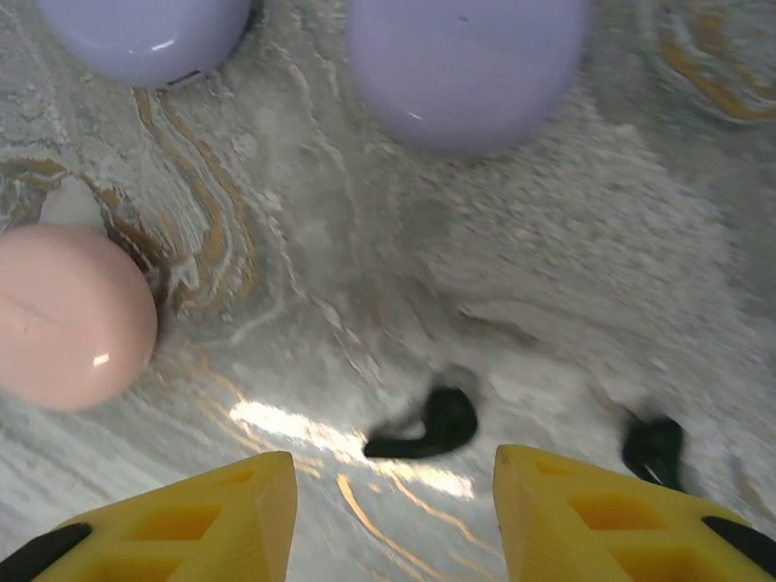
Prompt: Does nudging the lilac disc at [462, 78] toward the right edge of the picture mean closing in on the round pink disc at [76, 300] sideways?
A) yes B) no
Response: B

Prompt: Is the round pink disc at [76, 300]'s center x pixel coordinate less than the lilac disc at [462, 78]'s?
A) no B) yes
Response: B

